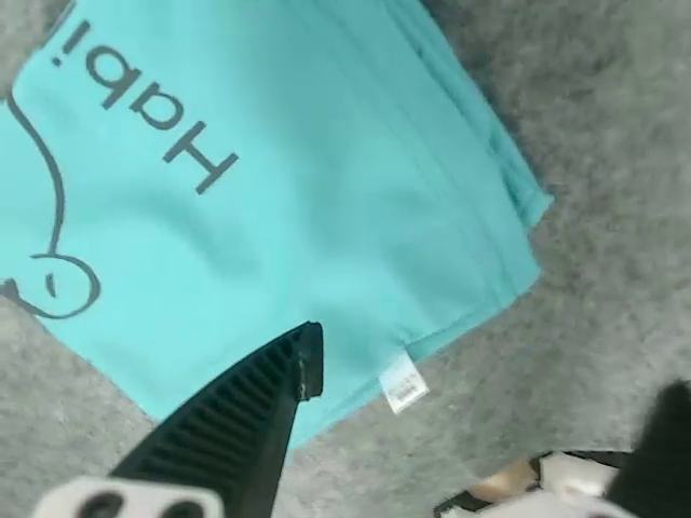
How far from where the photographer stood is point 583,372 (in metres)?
0.199

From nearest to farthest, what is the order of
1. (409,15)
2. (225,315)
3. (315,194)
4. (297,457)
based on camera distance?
(409,15), (315,194), (225,315), (297,457)

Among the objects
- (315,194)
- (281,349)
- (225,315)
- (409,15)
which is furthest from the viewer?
(225,315)

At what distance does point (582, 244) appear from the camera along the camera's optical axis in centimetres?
17.6

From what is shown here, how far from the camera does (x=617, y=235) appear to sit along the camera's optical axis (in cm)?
17.4

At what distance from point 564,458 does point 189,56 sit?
0.710 ft

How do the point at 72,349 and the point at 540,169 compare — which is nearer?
the point at 540,169

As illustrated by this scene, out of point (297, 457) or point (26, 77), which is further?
point (297, 457)

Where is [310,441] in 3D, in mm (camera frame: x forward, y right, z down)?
(222, -21, 83)

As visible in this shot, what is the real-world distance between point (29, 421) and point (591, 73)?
268 mm

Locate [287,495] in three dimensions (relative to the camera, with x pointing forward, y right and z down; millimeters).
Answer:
(238, -33, 115)

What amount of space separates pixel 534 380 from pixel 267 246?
0.398 ft

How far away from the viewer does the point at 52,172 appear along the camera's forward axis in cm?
16.5

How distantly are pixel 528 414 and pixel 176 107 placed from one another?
0.180 meters

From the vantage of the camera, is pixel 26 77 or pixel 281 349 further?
pixel 26 77

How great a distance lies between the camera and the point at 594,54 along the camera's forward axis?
150 millimetres

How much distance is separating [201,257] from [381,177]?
2.79 inches

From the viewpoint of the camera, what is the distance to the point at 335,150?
0.159 m

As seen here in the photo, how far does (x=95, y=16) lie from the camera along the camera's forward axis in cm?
14.6

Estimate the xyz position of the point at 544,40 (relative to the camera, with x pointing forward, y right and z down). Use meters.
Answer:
(0.149, 0.057, -0.067)

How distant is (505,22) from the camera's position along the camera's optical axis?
0.147 metres

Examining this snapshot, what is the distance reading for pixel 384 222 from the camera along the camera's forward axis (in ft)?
0.550
